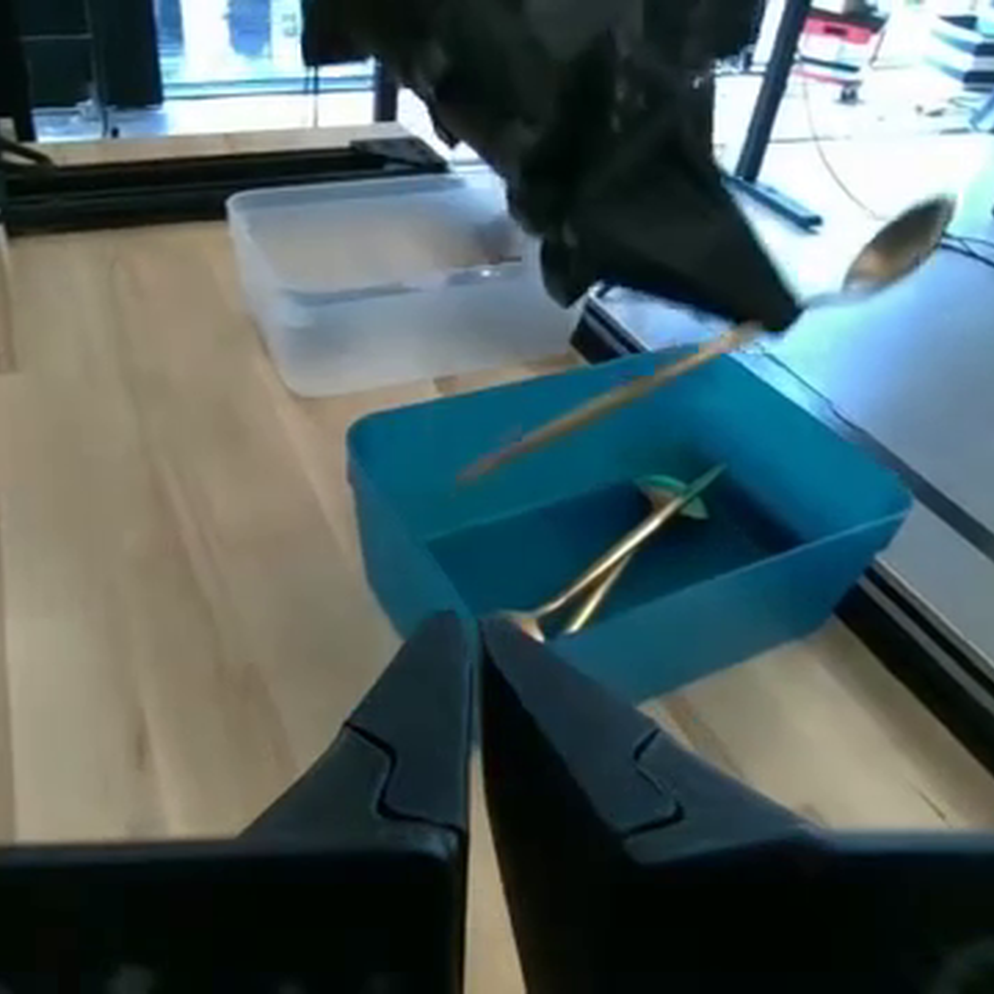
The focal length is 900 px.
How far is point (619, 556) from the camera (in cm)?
37.3
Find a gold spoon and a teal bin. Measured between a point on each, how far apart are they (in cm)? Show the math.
Gold spoon: at (901, 247), depth: about 27.2 cm
Teal bin: at (741, 578), depth: about 29.4 cm
Difference in the image plane: about 11.1 cm
Depth difference = 29.4 - 27.2 = 2.2 cm
Straight-line distance = sqrt(difference in the image plane^2 + depth difference^2) = sqrt(11.1^2 + 2.2^2) = 11.3 cm
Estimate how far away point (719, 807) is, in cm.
6.2
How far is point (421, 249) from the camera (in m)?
0.583
